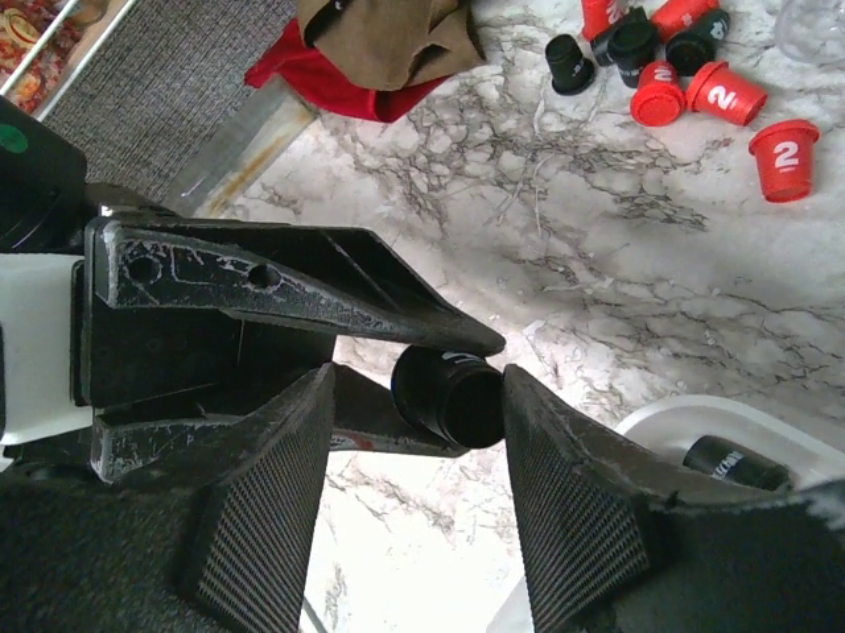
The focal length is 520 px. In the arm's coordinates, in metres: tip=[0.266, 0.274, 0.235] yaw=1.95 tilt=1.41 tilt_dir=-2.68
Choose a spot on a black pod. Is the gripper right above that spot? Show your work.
Black pod: at (573, 71)
Going straight down, the gripper lands at: (426, 395)
Error right in the picture: about 0.049 m
Error up in the picture: about 0.325 m
Picture right, in the arm's axes = (cos(yaw), sin(yaw)) = (cos(1.95), sin(1.95)) = (-0.370, 0.929)
Picture up, in the arm's axes = (-sin(yaw), cos(yaw)) = (-0.929, -0.370)
Move = error right * picture right + error up * picture up = 0.049 * (-0.370, 0.929) + 0.325 * (-0.929, -0.370) = (-0.320, -0.075) m
New position = tip + move = (0.266, 0.274) + (-0.320, -0.075) = (-0.054, 0.199) m
Length of the move = sqrt((-0.320)^2 + (-0.075)^2) = 0.329 m
Lined up (within 0.02 m)? 0.329 >= 0.02, so no
